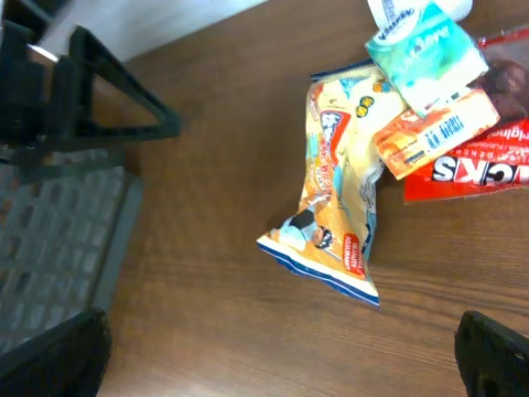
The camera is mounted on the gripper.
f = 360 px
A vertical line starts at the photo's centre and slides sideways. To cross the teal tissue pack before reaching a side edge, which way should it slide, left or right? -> right
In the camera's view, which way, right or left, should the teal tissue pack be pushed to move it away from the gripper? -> right
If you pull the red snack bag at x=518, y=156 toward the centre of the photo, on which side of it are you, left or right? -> left
